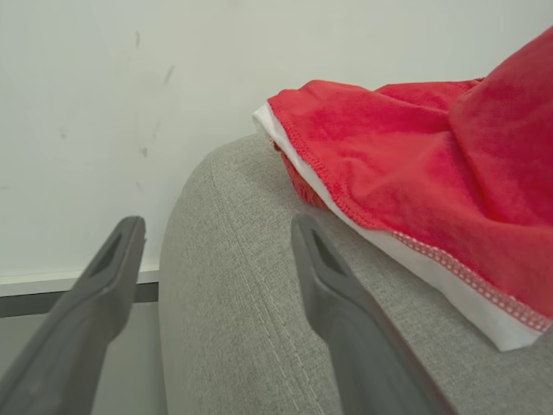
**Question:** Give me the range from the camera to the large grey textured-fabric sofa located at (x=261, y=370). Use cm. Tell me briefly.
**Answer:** Maybe 14.8 cm.

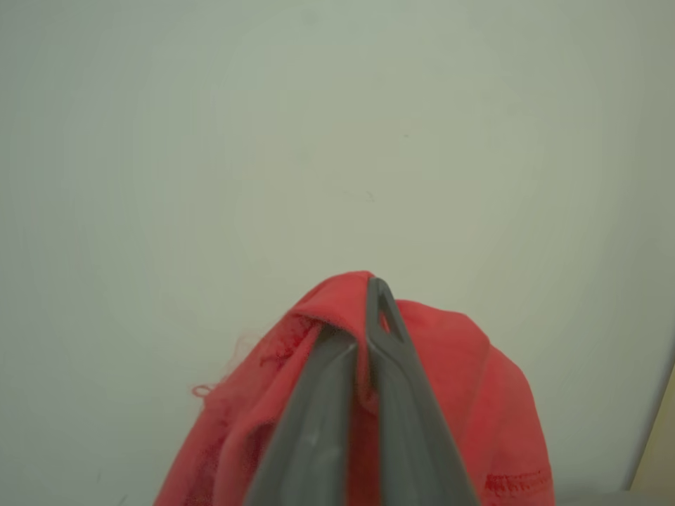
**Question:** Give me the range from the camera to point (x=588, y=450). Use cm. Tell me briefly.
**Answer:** Maybe 68.4 cm.

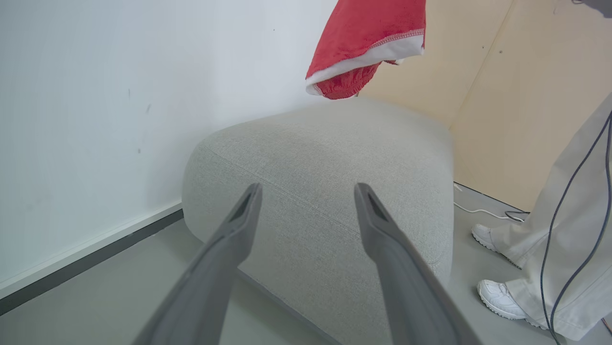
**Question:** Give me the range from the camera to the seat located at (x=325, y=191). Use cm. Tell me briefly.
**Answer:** Maybe 40.1 cm.

